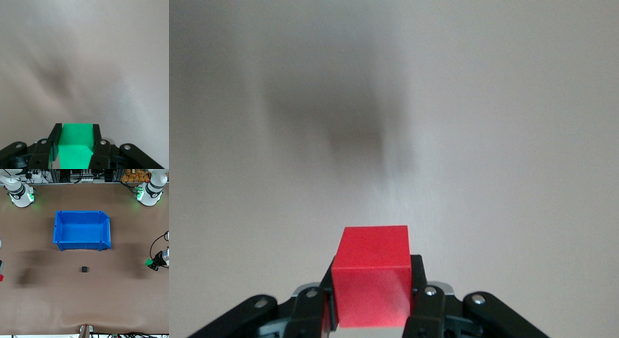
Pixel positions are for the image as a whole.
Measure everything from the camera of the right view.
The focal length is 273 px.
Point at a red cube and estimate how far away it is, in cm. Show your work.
Location: (371, 276)
Opposite edges: (332, 277), (411, 276)
Span in pixels = sqrt((411 - 332)**2 + (277 - 276)**2) = 79 px
Real span ~ 3.4 cm
Distance from the camera = focal length * real span / span in pixels = 273 * 3.4 / 79 = 11.7 cm
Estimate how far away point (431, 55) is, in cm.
26.9
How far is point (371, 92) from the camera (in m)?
0.27
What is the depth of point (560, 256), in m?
0.31
